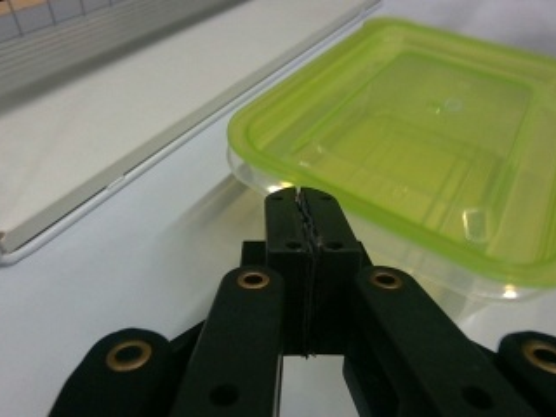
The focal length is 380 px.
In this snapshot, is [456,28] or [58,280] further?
[456,28]

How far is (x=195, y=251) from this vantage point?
0.503 feet

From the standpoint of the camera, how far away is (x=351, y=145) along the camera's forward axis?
0.693ft

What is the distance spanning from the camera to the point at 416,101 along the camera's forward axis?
0.797ft

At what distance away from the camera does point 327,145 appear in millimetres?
208

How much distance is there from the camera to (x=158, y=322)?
0.131 m

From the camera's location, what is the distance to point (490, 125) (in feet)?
0.757

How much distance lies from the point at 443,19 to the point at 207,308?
1.162 ft

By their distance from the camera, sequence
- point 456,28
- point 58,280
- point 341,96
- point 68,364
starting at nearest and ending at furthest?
point 68,364, point 58,280, point 341,96, point 456,28

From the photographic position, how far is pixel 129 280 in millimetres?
141

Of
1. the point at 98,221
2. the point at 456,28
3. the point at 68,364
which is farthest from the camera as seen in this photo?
the point at 456,28

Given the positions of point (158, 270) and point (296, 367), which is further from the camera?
point (158, 270)

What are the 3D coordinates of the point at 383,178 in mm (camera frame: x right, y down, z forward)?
(54, -16, 197)

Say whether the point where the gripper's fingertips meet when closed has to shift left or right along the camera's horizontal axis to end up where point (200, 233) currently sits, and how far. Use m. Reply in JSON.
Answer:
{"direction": "left", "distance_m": 0.038}

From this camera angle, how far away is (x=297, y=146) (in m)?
0.201

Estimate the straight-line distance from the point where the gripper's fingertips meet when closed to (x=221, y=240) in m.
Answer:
0.053

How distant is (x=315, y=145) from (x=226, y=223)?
7.2 centimetres

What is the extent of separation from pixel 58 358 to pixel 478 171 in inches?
8.23

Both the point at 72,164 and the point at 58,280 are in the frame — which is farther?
the point at 72,164

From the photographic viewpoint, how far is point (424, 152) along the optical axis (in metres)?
0.213

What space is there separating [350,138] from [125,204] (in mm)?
125

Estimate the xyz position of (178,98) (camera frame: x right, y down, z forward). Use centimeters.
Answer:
(-5.5, -6.1, 20.6)

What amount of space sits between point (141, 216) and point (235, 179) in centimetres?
4.8

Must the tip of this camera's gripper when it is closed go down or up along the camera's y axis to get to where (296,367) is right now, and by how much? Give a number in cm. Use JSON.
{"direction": "down", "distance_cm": 4.4}

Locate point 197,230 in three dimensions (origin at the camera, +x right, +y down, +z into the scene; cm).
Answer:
(-3.5, 0.9, 16.1)

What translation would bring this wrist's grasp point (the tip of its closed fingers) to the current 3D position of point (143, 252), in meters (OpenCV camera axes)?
(-0.059, 0.010, 0.037)

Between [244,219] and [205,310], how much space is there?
46 mm
